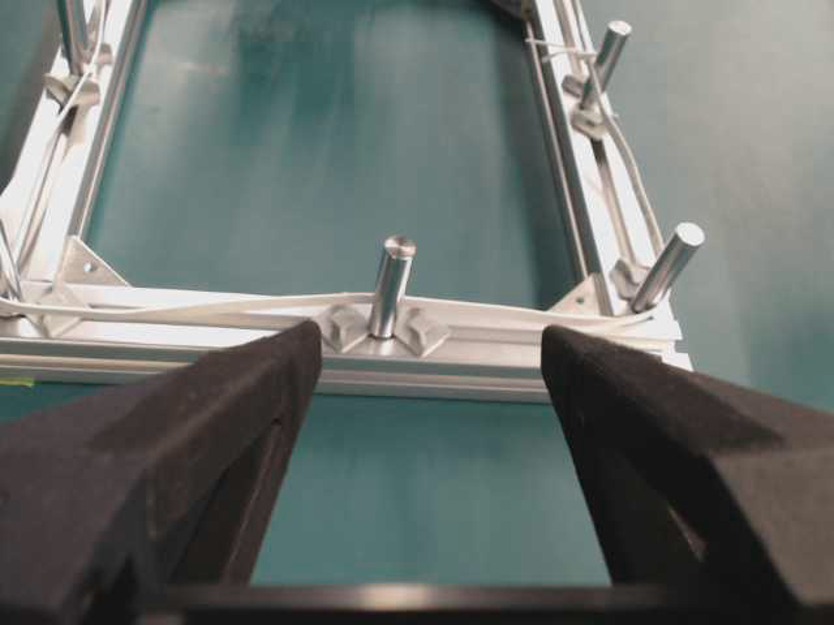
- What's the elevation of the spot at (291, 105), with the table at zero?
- Its height is 0.0 cm.
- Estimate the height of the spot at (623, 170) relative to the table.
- It's 2.7 cm up.
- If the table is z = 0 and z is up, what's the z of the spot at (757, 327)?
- Its height is 0.0 cm.
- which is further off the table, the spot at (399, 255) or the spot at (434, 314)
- It's the spot at (399, 255).
